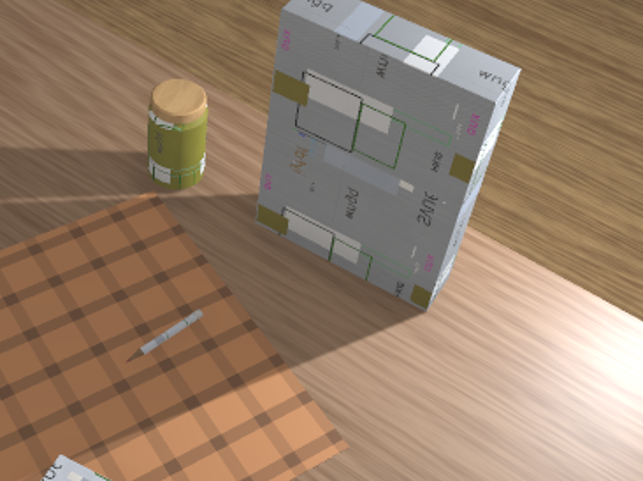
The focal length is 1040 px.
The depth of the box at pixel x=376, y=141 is 93.6 centimeters.
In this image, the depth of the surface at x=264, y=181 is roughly 105.1 centimeters.
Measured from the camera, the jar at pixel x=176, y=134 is 104.9 centimeters away.
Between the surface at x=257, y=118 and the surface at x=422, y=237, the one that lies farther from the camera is the surface at x=257, y=118.
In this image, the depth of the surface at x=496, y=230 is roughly 206.3 centimeters.
